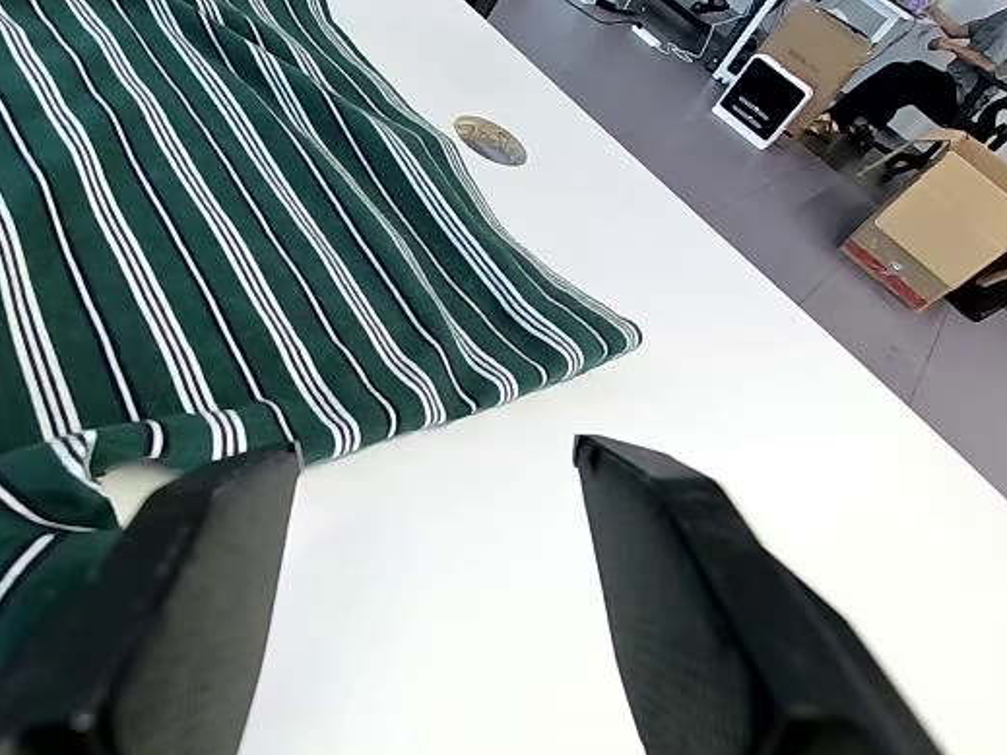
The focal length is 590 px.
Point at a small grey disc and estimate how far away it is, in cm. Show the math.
Location: (487, 140)
Edge pixels: (452, 122), (527, 159)
Span in pixels = √((527 - 452)² + (159 - 122)²) = 84 px
Physical span ≈ 5.4 cm
Depth = focal length · physical span / span in pixels = 590 · 5.4 / 84 = 37.9 cm
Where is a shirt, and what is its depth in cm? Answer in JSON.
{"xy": [74, 266], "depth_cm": 19.3}
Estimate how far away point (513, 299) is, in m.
0.281
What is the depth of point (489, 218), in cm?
32.5
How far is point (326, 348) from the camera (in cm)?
21.7
